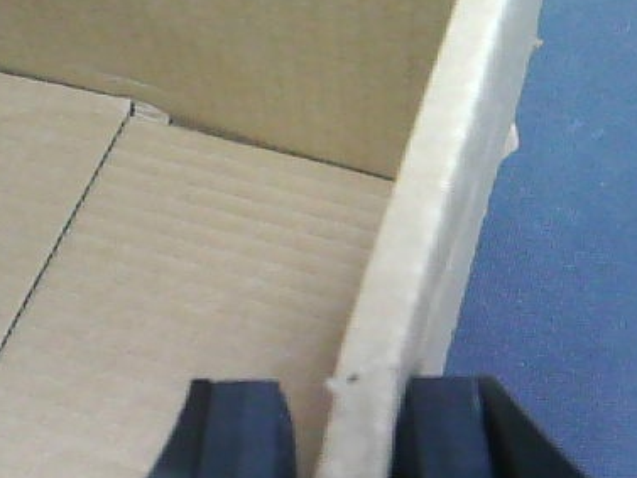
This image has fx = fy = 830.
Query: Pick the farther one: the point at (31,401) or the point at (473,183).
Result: the point at (31,401)
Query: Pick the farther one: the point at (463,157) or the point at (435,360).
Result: the point at (435,360)
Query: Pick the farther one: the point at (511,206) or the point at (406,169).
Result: the point at (511,206)
